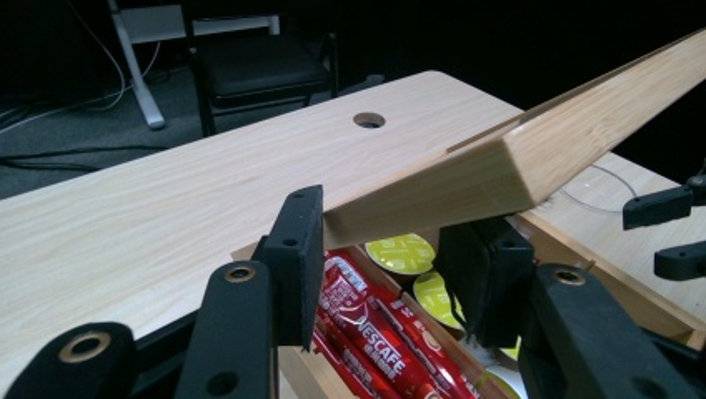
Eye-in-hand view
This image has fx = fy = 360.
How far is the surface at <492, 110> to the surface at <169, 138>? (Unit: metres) approx. 1.446 m
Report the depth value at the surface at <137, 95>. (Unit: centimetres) approx. 179.5 cm
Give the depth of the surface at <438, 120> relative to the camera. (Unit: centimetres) approx. 57.4 cm
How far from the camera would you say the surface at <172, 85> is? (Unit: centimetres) approx. 196.5 cm
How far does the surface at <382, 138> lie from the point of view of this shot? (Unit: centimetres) approx. 52.4 cm
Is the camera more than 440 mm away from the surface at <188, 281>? no
